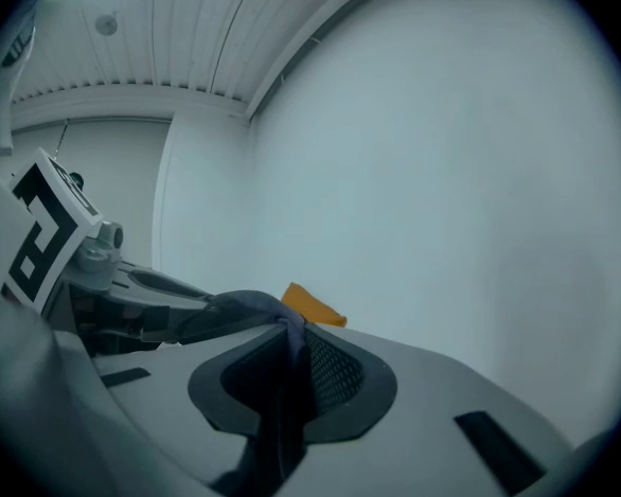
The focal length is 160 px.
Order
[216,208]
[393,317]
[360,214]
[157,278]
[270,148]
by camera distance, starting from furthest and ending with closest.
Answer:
1. [216,208]
2. [270,148]
3. [360,214]
4. [393,317]
5. [157,278]

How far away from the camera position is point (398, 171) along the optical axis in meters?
0.446

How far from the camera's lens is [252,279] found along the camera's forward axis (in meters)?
1.332

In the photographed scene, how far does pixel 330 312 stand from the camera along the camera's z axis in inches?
24.50

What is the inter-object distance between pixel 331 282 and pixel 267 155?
1174 mm

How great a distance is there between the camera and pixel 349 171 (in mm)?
600

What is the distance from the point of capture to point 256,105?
136.3 cm

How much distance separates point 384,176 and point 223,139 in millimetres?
1783

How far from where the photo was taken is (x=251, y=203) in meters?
1.417

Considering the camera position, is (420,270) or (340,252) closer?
(420,270)

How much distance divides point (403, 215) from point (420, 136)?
26.0 cm

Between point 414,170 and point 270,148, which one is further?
point 270,148

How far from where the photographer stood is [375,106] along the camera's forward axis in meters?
0.477

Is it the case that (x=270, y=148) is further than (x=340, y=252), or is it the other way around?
(x=270, y=148)

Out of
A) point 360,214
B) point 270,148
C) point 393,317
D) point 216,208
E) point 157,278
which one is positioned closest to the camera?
point 157,278

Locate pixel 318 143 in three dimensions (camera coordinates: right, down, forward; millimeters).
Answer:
(45, -543, 737)

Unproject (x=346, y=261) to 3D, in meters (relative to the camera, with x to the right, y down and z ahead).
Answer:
(0.138, 0.050, 0.615)

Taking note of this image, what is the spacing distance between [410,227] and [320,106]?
2.717 ft

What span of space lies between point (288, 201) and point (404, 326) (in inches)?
33.02

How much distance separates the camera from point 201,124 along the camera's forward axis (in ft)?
4.260

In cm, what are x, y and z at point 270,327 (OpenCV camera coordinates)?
(-2.5, 5.2, 9.6)

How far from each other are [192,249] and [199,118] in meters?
1.522

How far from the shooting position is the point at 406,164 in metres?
0.425
